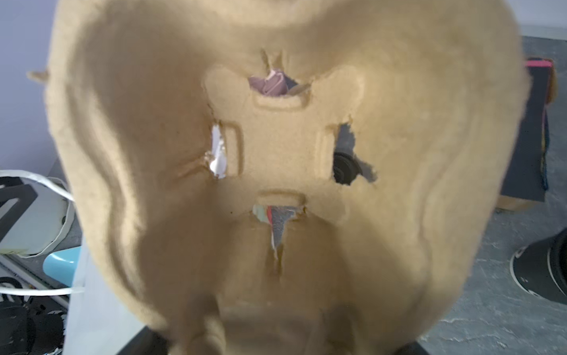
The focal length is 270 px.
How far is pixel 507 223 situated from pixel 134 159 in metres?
0.503

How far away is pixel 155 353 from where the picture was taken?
73 mm

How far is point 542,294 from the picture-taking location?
13.17 inches

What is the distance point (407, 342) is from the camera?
0.225 ft

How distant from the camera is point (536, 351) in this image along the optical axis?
1.160ft

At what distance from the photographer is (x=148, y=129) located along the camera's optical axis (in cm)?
6.4

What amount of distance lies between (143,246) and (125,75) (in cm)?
3.8

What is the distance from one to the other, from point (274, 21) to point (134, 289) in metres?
0.066

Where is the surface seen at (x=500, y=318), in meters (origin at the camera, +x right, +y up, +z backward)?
(0.289, -0.177, -0.371)

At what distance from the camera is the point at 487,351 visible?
1.191 ft

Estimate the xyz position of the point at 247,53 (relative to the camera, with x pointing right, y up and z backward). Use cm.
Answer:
(-0.9, 2.7, -6.2)

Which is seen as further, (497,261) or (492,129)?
(497,261)

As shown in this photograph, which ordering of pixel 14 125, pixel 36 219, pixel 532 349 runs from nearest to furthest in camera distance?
pixel 532 349
pixel 36 219
pixel 14 125

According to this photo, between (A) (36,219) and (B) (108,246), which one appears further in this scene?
(A) (36,219)

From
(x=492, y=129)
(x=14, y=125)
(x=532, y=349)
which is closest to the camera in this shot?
(x=492, y=129)

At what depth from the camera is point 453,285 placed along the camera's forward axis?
0.064 metres

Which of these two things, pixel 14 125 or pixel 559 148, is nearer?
pixel 559 148

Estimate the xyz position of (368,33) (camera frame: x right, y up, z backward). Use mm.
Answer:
(18, 28, -57)

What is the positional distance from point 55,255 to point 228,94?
64.7 cm

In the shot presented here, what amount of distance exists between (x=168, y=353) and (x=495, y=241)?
18.54 inches

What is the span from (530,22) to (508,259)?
0.409 m

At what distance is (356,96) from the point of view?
74mm

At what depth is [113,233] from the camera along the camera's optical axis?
0.201ft
